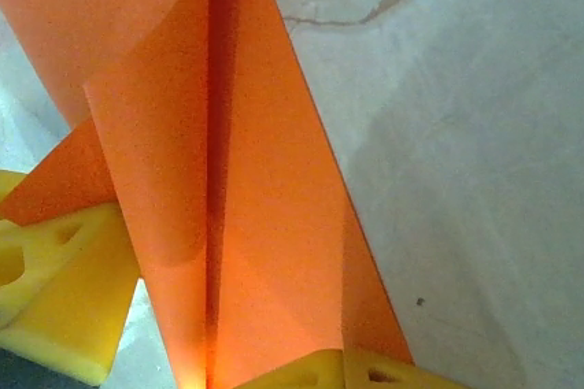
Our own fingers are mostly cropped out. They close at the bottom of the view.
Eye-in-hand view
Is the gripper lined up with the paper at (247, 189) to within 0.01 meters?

no

